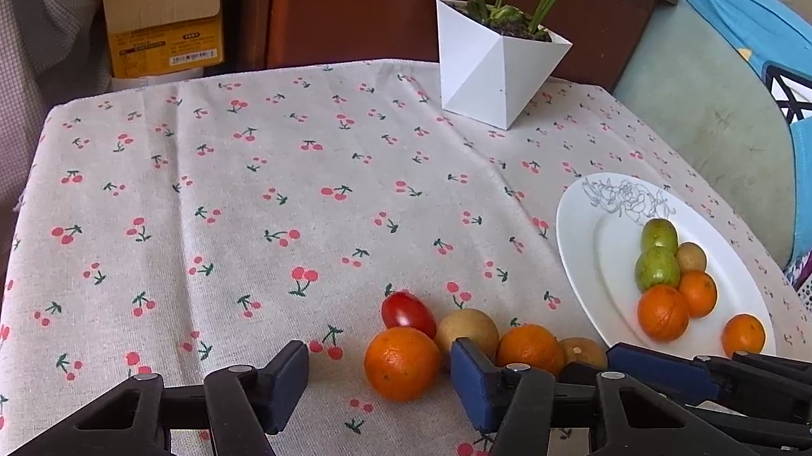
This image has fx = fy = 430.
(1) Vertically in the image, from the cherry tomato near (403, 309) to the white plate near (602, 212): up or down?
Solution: up
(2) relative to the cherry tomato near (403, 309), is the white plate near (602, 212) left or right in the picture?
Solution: right
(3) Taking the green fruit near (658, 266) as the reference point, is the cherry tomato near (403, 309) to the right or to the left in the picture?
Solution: left
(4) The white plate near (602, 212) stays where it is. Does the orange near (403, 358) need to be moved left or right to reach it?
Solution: right
